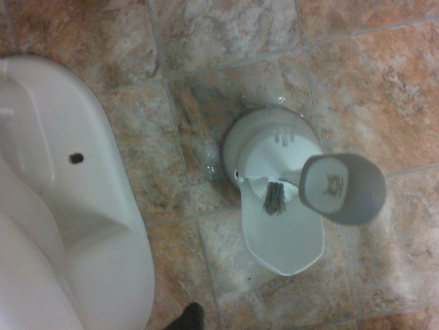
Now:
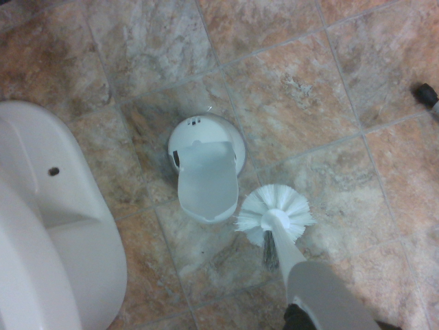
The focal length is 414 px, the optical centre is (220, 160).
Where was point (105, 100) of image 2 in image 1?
[151, 71]
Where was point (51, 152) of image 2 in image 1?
[73, 133]
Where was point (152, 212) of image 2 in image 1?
[193, 222]
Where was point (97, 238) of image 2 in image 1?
[124, 253]
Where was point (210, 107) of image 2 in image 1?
[283, 99]
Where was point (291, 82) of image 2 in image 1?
[395, 79]
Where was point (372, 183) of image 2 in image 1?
out of view
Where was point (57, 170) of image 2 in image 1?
[81, 157]
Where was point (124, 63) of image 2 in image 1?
[180, 25]
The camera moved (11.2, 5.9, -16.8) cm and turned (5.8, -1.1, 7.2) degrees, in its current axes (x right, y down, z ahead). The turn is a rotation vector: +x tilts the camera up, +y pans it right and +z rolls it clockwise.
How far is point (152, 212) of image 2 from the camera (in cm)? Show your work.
In image 1: (193, 222)
Lens distortion: small
Corrected for the turn = (193, 222) rotated by (-5.8, 1.1, -7.2) degrees = (211, 268)
Shift in x = 211 - 152 = 59 px
Pixels from centre = 211 - 220 = -9 px
Depth = (focal length × move right - pixels from centre × move ahead) / shift = (414 × 11.2 - (-9) × (-16.8)) / 59 = (4636.8 - 151.2) / 59 = 4485.6 / 59 = 76.0 cm
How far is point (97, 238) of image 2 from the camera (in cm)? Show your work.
In image 1: (124, 253)
Lens distortion: small
Corrected for the turn = (124, 253) rotated by (-5.8, 1.1, -7.2) degrees = (145, 309)
Shift in y = 309 - 238 = 71 px
Pixels from centre = 309 - 160 = 149 px
Depth = (focal length × move down - pixels from centre × move ahead) / shift = (414 × 5.9 - 149 × (-16.8)) / 71 = (2442.6 - (-2503.2)) / 71 = 4945.8 / 71 = 69.7 cm
